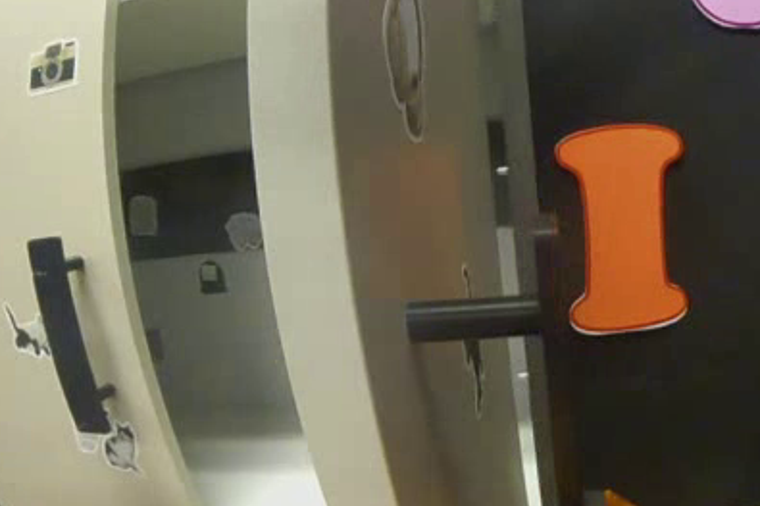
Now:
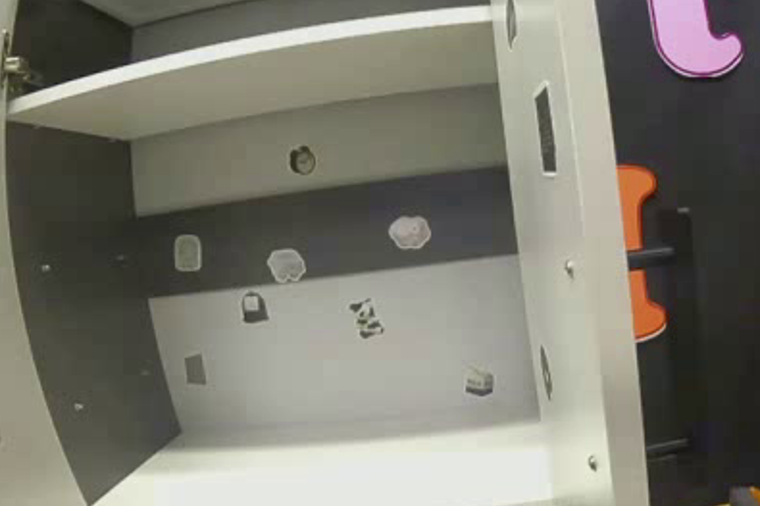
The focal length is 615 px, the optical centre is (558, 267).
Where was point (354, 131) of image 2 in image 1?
hidden
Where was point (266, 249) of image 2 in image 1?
[225, 212]
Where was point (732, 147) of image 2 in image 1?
out of view
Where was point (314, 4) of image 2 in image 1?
out of view
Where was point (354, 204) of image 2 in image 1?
hidden
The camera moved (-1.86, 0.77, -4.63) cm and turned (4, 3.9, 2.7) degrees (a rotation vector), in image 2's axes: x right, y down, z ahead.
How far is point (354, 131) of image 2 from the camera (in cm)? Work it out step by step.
Match in image 1: hidden, so can't triangulate
Depth by eye ≈ 27.3 cm
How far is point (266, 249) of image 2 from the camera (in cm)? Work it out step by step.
Match in image 1: (225, 212)
Lens distortion: too large to triangulate
Depth by eye ≈ 27.2 cm
